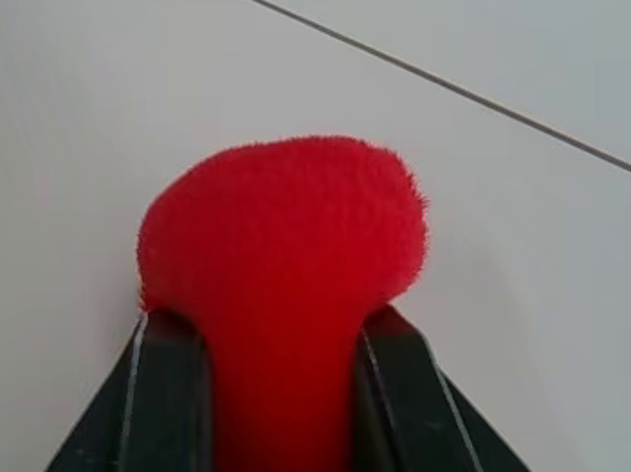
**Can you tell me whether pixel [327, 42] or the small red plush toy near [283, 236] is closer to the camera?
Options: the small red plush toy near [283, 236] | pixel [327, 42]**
the small red plush toy near [283, 236]

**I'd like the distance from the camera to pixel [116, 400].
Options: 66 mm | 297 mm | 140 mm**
66 mm

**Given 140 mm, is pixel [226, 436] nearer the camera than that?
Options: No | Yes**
Yes

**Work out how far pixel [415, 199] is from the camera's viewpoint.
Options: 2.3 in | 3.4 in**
3.4 in

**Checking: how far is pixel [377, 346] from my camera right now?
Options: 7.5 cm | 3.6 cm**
7.5 cm

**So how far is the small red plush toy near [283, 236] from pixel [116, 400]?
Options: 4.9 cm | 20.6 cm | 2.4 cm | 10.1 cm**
2.4 cm

